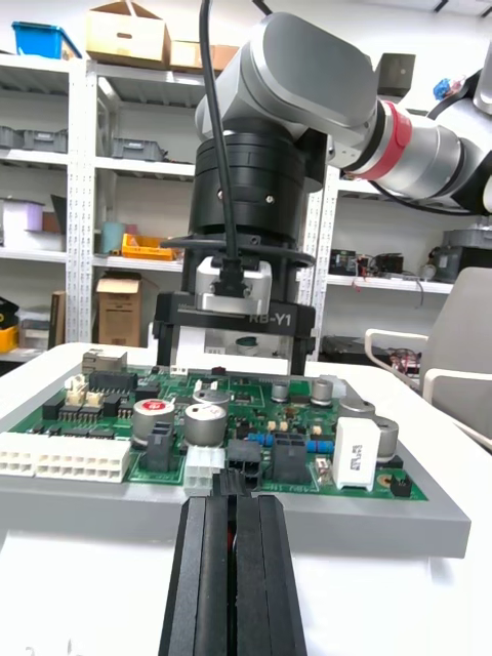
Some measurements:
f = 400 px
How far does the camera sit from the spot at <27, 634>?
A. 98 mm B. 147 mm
B.
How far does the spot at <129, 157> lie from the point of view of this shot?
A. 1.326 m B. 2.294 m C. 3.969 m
B.
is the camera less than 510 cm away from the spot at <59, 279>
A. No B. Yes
B.
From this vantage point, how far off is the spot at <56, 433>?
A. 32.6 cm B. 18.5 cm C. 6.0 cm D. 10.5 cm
B.
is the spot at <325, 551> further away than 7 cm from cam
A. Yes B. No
A.
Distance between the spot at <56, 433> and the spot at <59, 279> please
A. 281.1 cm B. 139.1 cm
A.
